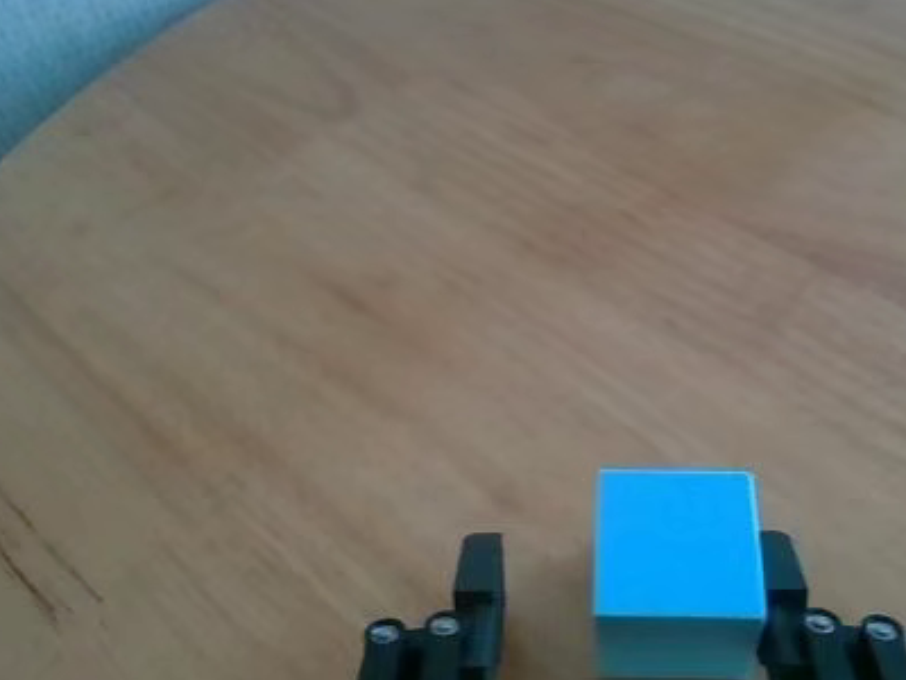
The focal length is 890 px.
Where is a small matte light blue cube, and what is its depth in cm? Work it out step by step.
Position in the image: (673, 572)
Opposite edges: (680, 470), (680, 678)
Apparent size = 678 - 470 = 208 px
Real size: about 4.0 cm
Distance from the camera = focal length * real size / apparent size = 890 * 4.0 / 208 = 17.1 cm
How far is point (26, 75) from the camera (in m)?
0.362
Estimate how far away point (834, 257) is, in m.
0.252
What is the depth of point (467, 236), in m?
0.266
